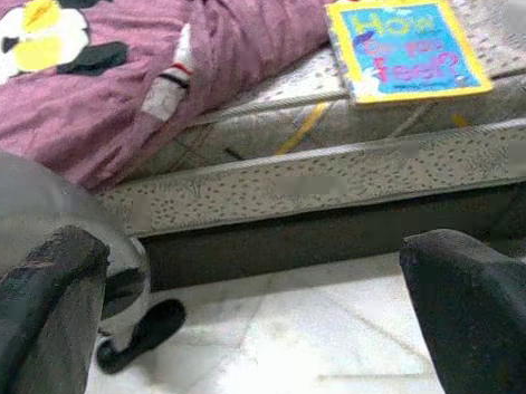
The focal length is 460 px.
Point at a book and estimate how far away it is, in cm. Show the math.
Location: (404, 48)
Opposite edges: (336, 54), (469, 43)
Apparent size = sqrt((469 - 336)^2 + (54 - 43)^2) = 133 px
Real size: about 16.9 cm
Depth = focal length * real size / apparent size = 460 * 16.9 / 133 = 58.5 cm
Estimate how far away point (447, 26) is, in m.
0.58
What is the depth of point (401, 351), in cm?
78.5
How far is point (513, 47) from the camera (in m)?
0.57
